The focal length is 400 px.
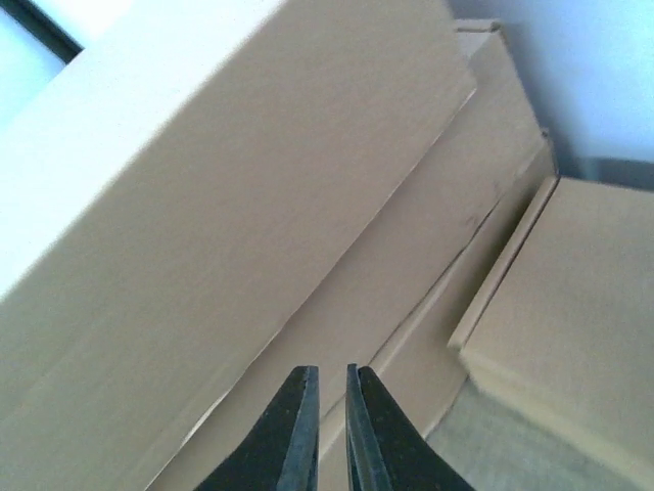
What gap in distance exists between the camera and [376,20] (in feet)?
0.320

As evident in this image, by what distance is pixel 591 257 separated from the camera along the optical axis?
0.151 m

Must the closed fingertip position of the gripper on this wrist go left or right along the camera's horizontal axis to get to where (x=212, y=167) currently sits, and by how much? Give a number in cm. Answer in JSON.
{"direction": "left", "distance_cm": 2.7}

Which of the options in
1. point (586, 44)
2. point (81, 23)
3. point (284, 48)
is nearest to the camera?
point (284, 48)

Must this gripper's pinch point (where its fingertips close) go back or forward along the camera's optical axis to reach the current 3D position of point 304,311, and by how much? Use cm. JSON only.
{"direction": "forward", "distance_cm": 4.2}

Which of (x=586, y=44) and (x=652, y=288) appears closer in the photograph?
(x=652, y=288)

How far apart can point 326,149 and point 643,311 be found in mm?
121

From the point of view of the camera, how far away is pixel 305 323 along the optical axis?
0.140 m

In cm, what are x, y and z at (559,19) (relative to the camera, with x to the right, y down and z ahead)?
(9.2, -8.9, 15.5)

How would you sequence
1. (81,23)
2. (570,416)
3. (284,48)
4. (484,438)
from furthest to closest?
(81,23), (484,438), (570,416), (284,48)

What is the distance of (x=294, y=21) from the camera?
8.8 centimetres

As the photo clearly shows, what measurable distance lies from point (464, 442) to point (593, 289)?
0.093 m

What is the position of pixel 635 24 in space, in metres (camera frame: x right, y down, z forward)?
(0.111, -0.079, 0.142)

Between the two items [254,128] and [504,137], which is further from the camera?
[504,137]

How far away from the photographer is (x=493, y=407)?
0.618 feet

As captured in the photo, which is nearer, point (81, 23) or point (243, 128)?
point (243, 128)

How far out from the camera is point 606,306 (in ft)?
0.460

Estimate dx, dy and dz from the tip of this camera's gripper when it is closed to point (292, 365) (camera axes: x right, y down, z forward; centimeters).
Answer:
(-1.3, 0.8, 4.7)

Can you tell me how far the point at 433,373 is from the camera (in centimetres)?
18.0

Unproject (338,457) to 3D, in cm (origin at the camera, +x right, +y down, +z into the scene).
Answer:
(0.6, 8.7, 16.2)

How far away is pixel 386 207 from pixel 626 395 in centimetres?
9.7

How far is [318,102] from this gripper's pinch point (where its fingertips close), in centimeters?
6.9

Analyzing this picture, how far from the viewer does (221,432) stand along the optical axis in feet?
0.440

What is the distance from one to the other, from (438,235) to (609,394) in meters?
0.076

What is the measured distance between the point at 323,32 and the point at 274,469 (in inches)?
3.49

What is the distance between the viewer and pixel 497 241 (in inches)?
6.98
